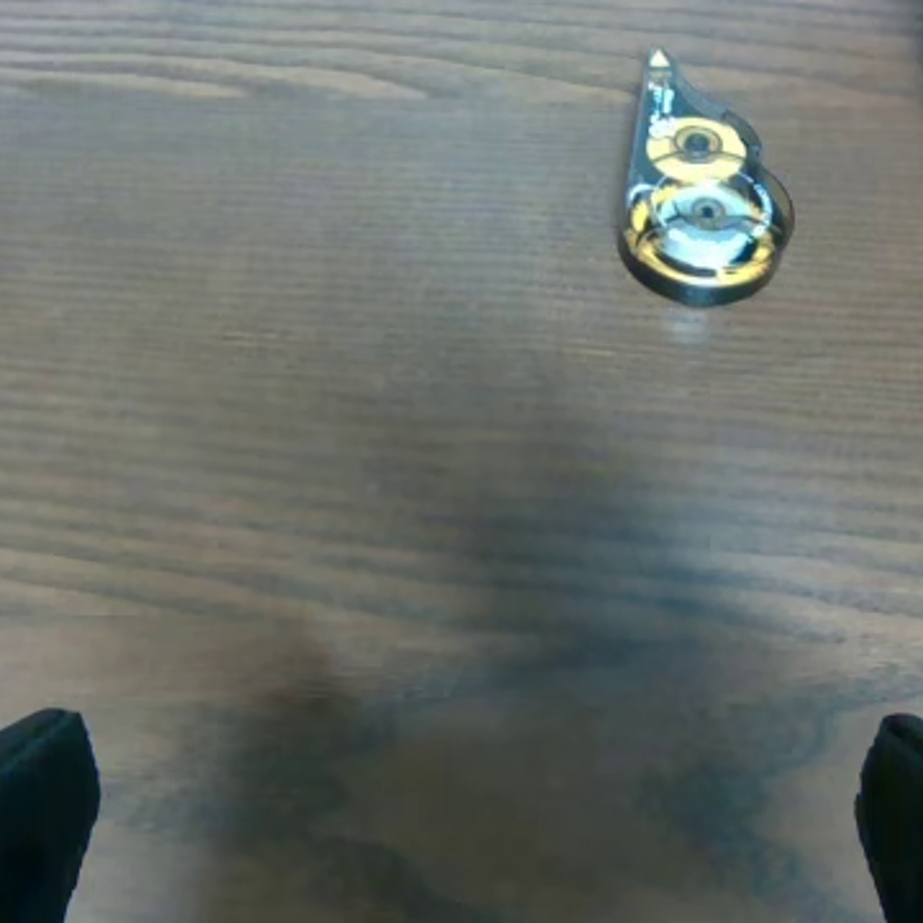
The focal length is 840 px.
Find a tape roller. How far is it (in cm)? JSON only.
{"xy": [706, 221], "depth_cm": 22.8}
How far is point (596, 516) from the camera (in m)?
0.20
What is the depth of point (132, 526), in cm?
20.1
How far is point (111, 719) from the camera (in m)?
0.18
